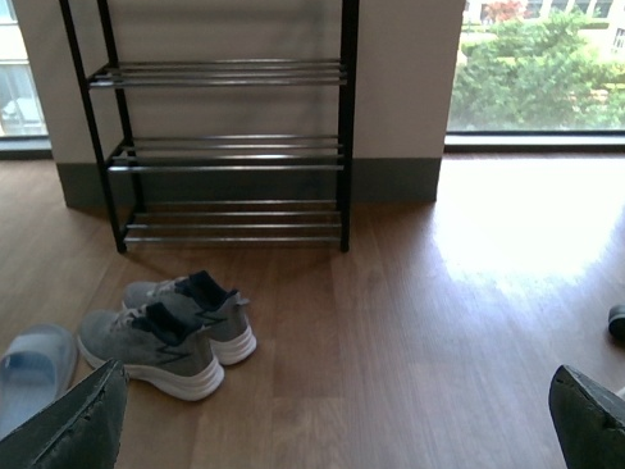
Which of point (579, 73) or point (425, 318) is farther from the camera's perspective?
point (579, 73)

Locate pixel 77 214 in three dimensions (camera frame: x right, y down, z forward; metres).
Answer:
(-0.588, -0.050, 1.260)

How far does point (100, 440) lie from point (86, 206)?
1333 millimetres

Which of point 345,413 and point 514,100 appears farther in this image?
point 514,100

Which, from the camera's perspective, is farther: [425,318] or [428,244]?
[428,244]

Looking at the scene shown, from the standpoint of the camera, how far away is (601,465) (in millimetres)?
83

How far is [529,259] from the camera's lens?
3.624 feet

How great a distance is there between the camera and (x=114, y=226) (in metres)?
1.089

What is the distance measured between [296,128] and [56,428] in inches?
46.24

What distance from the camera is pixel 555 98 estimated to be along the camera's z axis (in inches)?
66.07

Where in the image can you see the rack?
(220,104)

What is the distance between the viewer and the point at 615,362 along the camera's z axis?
82.7cm

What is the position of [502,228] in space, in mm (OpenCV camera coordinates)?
(453, -13, 1229)

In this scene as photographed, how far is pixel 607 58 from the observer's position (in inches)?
64.06

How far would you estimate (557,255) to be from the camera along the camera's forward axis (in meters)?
1.122

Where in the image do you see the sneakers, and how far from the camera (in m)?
[162, 335], 0.709 m

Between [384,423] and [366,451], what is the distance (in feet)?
0.181

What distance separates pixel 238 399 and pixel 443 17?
0.893 m

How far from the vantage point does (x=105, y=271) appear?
1034 millimetres
